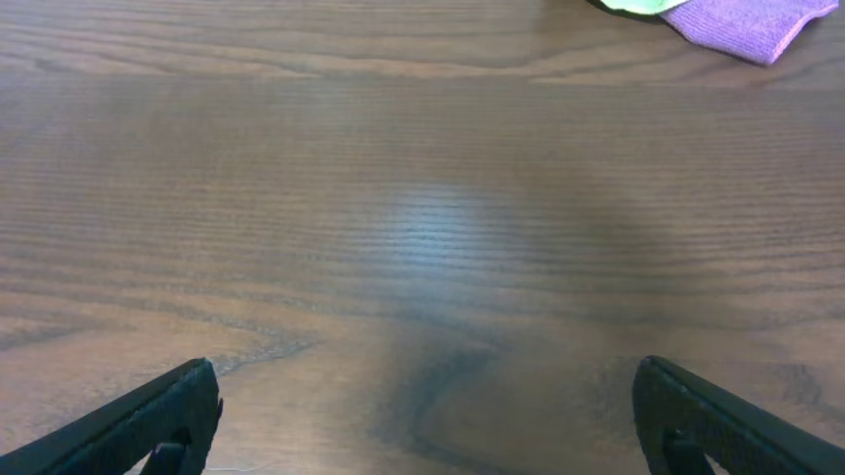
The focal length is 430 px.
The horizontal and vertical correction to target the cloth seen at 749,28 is 21.3 centimeters right and 7.9 centimeters up.
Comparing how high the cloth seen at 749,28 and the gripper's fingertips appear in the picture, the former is higher.
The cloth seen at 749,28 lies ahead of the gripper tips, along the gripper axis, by 23.6 centimeters.
